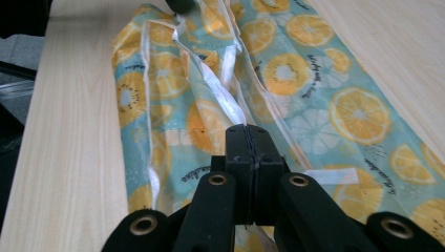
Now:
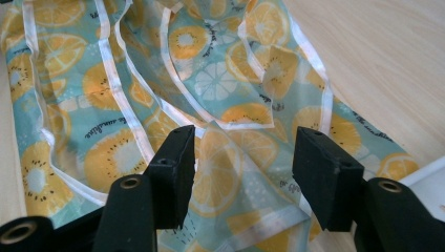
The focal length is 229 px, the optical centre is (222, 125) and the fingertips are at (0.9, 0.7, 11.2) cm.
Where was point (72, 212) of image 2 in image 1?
out of view
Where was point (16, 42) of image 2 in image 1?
[127, 56]
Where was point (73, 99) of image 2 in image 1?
[176, 131]
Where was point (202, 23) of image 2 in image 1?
[303, 51]
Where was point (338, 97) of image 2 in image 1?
out of view
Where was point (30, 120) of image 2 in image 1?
[141, 154]
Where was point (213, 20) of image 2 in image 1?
[316, 49]
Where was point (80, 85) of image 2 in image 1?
[184, 117]
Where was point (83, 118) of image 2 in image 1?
[182, 156]
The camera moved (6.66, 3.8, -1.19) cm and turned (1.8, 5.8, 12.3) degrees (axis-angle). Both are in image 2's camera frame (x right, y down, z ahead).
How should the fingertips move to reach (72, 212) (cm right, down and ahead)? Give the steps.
Match in image 1: out of view, so can't triangulate
Estimated depth ≈ 11.9 cm
Right of the camera = (x - centre x) · depth / focal length = (72 - 222) · 11.9 / 229 = -7.8 cm
Down from the camera = (y - centre y) · depth / focal length = (212 - 125) · 11.9 / 229 = 4.5 cm
From the fingertips = (right, down, depth) - fingertips = (-7.8, 4.5, 11.9) - (0.9, 0.7, 11.2) = (-8.7, 3.8, 0.7) cm
Between the fingers? no
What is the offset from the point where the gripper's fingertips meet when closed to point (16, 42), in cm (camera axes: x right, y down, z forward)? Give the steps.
Match in image 1: (127, 56)
Lens distortion: small
Without the rotation = (127, 56) rotated by (-1.8, -5.8, -12.3) degrees = (87, 86)
Parallax in x = 87 - 16 = 71 px
Pixels from centre = 87 - 222 = -135 px
Depth = (focal length · move right - pixels from centre · move ahead) / parallax = (229 · 6.66 - (-135) · (-1.19)) / 71 = (1525.14 - 160.65) / 71 = 1364.49 / 71 = 19.2 cm
Right of the camera ≈ -17.4 cm
Down from the camera ≈ -7.1 cm
From the fingertips = (right, down, depth) - fingertips = (-17.4, -7.1, 19.2) - (0.9, 0.7, 11.2) = (-18.3, -7.8, 8.0) cm
Between the fingers? no
